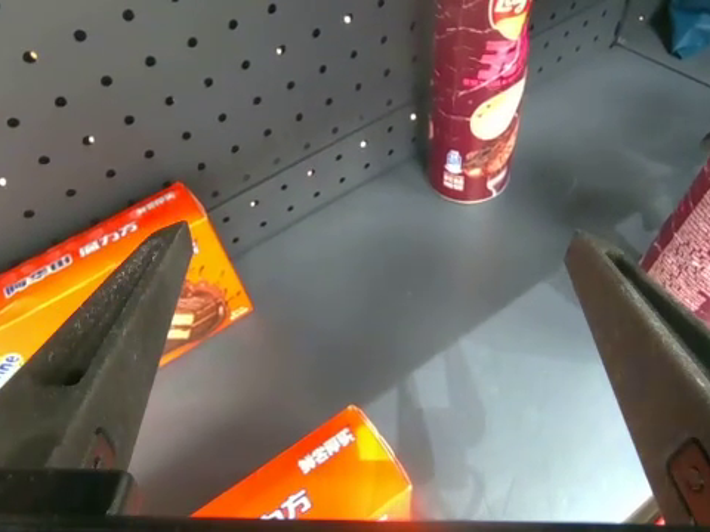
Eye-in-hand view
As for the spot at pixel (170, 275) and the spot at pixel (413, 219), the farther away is the spot at pixel (413, 219).
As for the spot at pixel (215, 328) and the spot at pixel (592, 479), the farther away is the spot at pixel (215, 328).
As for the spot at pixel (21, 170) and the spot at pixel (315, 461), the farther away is the spot at pixel (21, 170).
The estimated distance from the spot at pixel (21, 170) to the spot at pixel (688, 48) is 55.8 cm.
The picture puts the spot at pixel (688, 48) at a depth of 46.8 cm.
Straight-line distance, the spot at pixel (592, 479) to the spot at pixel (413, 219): 20.9 cm.
